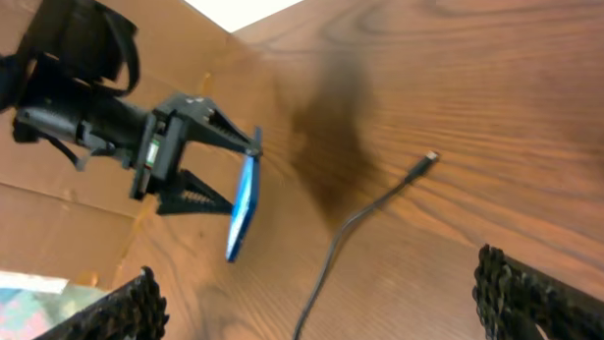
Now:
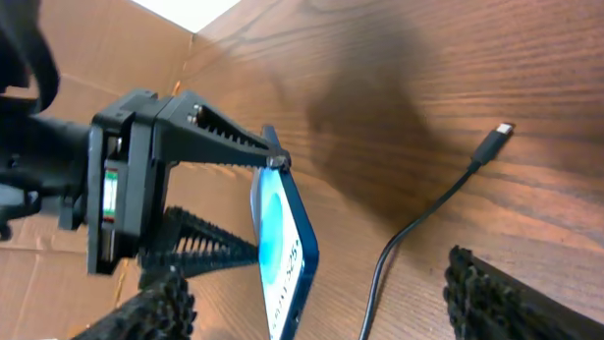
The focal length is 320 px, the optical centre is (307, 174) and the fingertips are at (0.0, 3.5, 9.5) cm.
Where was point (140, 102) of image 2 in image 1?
[179, 103]
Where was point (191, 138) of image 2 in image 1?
[204, 129]
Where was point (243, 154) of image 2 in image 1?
[232, 144]
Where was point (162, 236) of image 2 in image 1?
[175, 185]
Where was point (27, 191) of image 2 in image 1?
[108, 142]
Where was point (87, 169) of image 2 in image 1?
[143, 136]
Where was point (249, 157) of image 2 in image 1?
[236, 146]
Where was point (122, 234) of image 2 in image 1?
[153, 177]
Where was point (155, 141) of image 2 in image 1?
[183, 128]
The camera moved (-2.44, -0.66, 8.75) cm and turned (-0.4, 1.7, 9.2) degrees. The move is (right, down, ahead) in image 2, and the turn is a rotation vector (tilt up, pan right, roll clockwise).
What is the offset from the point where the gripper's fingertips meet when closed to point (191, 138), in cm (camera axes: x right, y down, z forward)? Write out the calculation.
In image 1: (204, 129)
Lens distortion: small
With the camera's turn undone = (204, 129) rotated by (0.4, -1.7, -9.2) degrees = (187, 144)
Disparity in y = 144 - 138 = 6 px, too small to triangulate
Depth ≈ 15.9 cm
Right of the camera = (x - centre x) · depth / focal length = (191 - 307) · 15.9 / 320 = -5.8 cm
Down from the camera = (y - centre y) · depth / focal length = (138 - 174) · 15.9 / 320 = -1.8 cm
From the fingertips = (right, down, depth) - fingertips = (-5.8, -1.8, 15.9) - (0.0, 3.5, 9.5) = (-5.8, -5.3, 6.4) cm
Would the fingertips close on that exact spot? no
